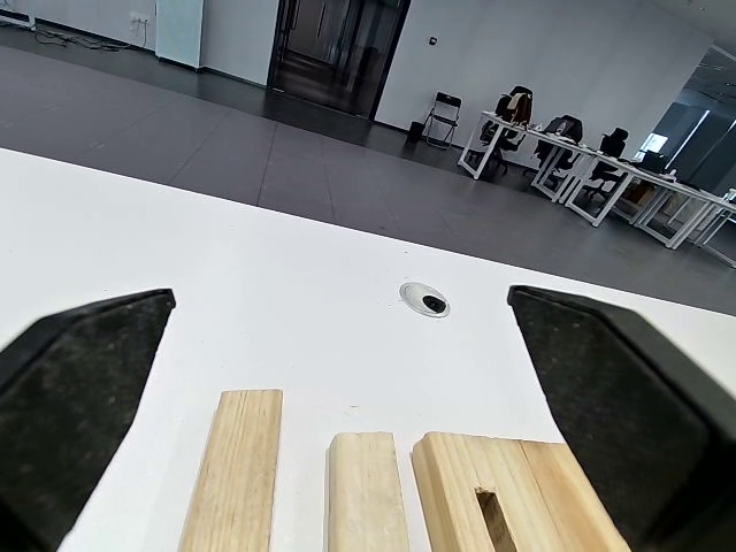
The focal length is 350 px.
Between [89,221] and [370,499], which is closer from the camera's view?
[370,499]

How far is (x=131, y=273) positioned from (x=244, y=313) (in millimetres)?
102

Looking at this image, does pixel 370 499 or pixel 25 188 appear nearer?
pixel 370 499

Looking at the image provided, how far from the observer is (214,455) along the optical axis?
0.598 ft

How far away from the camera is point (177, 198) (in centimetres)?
42.6

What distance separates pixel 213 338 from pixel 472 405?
0.218m

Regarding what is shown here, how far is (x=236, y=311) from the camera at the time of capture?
0.988 ft

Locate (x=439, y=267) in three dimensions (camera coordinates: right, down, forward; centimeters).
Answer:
(10.4, -3.4, 49.5)

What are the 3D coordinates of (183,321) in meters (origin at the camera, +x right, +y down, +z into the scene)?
(-0.144, 0.024, 0.273)

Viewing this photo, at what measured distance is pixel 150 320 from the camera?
85mm

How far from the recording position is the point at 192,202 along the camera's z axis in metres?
0.427

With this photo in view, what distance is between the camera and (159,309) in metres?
0.089

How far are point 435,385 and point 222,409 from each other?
0.173 metres

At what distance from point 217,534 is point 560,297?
173 millimetres

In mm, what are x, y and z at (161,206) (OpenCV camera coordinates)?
(-235, -97, 400)

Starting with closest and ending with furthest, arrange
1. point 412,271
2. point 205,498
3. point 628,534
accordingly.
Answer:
point 628,534 → point 205,498 → point 412,271

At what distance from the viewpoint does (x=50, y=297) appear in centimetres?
25.3

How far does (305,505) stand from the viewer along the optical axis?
18.9 cm

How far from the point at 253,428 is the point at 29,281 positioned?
0.215 meters

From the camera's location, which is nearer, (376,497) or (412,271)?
(376,497)

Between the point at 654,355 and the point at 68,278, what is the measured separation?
35.4 cm

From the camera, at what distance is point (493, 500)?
203mm

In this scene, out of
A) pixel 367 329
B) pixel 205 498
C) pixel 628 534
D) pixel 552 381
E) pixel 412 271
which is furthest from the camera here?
pixel 412 271
